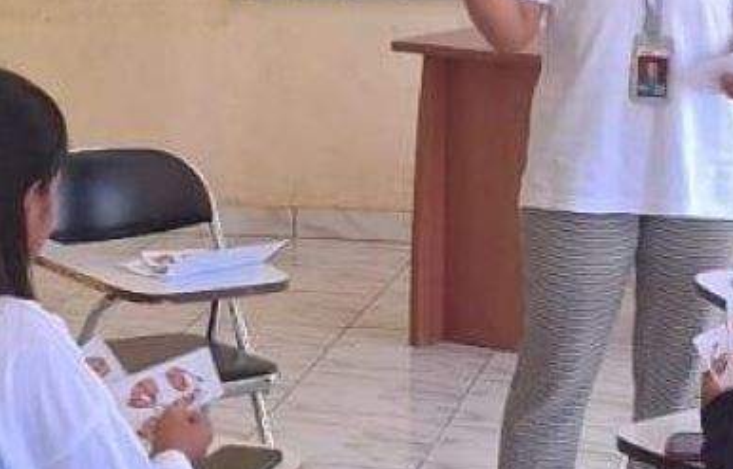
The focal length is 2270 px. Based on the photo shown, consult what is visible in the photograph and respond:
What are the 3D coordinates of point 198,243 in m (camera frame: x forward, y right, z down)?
(7.12, -0.53, 0.03)

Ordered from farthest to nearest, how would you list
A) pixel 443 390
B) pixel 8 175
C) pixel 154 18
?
pixel 154 18, pixel 443 390, pixel 8 175

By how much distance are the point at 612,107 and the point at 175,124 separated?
164 inches

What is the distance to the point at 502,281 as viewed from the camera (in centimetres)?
581

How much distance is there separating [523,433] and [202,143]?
4058 mm

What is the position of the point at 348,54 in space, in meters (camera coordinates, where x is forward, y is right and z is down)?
(7.35, -0.06, -0.58)

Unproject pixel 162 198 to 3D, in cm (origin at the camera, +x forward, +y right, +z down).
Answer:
(413, -37, -7)

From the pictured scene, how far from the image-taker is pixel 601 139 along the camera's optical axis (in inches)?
136

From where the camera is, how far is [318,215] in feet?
24.5

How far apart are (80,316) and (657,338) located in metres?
2.80

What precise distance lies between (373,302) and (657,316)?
2.87m

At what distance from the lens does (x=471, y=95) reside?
5.85 m

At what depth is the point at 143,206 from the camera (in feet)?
13.5

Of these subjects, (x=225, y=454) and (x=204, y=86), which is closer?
(x=225, y=454)

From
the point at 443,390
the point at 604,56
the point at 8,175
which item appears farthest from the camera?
the point at 443,390

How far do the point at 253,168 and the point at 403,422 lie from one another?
98.1 inches

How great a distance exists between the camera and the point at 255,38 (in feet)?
24.3

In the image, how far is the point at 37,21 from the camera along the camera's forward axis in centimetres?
752

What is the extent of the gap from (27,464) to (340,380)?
11.1ft

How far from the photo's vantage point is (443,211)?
5.89 meters

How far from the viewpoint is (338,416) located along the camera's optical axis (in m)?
5.17

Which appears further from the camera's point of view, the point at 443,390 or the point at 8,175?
the point at 443,390
